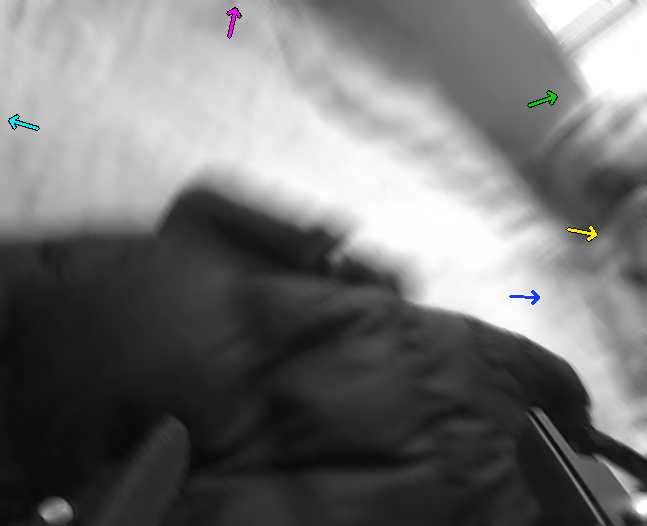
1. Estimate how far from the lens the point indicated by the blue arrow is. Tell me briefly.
Depth: 32.8 in.
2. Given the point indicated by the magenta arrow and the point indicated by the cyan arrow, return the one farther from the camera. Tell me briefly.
The point indicated by the magenta arrow.
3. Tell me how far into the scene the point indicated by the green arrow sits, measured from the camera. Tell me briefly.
Maybe 44.7 in.
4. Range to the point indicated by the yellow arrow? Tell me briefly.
Roughly 43.9 in.
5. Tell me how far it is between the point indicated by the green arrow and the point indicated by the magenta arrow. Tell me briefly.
It comes to 39.4 in.
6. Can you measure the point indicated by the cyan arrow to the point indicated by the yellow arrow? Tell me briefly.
Just about 53.1 in.
